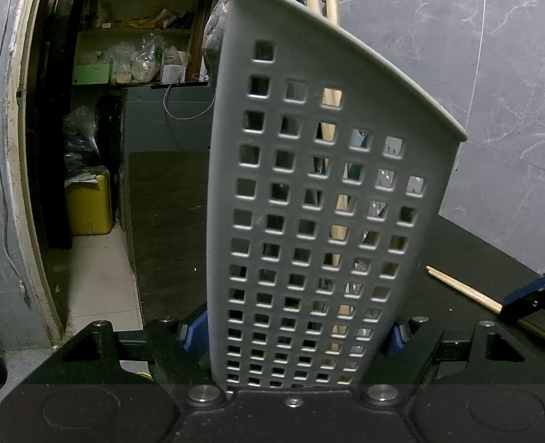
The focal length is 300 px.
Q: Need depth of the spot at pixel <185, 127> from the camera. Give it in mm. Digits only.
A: 1164
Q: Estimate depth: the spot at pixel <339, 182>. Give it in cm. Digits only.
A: 8.2
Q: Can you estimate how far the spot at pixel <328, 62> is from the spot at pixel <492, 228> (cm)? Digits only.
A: 50.9
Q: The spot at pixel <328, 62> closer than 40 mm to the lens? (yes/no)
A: no
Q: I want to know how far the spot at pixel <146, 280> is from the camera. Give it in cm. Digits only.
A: 23.5
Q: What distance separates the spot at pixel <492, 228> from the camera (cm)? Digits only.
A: 43.0
